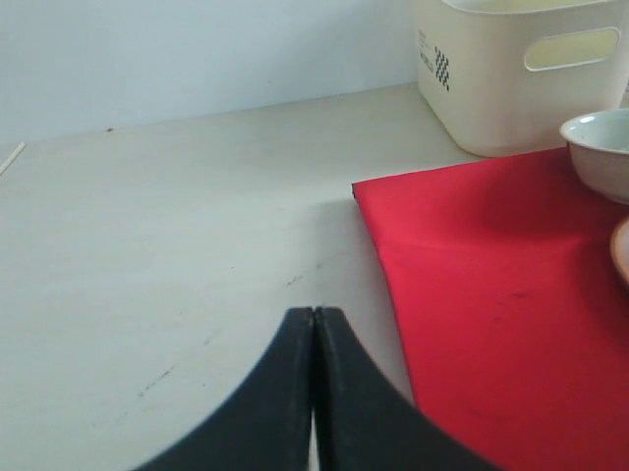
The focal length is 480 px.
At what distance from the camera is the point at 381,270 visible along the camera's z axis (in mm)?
378

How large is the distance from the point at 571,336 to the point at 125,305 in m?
0.318

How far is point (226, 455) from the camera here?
6.0cm

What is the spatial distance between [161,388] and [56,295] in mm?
154

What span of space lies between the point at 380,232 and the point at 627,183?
182mm

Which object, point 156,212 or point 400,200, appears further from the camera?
point 156,212

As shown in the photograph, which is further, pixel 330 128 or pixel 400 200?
pixel 330 128

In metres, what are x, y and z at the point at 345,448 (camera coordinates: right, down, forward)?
(0.004, 0.030, 0.063)

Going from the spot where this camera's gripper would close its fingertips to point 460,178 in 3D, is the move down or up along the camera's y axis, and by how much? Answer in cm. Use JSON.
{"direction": "up", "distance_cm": 6.4}

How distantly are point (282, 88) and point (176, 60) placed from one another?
0.461ft

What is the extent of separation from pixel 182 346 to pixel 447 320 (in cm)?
18.4

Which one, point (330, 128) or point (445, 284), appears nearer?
point (445, 284)

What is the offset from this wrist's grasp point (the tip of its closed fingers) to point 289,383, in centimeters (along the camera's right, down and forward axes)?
(-0.6, -0.3, -3.8)

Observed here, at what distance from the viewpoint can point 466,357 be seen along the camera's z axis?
0.936 ft

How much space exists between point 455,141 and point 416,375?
311 millimetres

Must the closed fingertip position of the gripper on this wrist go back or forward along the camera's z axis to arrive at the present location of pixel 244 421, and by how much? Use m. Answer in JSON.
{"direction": "back", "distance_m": 0.050}

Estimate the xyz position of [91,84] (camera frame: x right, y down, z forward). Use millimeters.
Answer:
(-288, -169, 637)

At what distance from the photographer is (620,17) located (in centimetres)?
39.1

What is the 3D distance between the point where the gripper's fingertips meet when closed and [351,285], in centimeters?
25.2

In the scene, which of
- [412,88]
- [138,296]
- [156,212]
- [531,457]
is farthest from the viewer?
[412,88]

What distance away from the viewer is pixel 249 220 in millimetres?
459

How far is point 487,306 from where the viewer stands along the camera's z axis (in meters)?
0.317

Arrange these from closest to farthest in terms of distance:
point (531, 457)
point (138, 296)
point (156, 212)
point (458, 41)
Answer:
point (531, 457) → point (138, 296) → point (458, 41) → point (156, 212)

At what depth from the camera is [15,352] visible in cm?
36.2

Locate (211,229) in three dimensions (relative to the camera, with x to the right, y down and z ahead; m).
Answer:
(-0.095, 0.014, 0.455)

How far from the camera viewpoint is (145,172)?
1.858 feet

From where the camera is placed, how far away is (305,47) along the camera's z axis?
2.053 ft
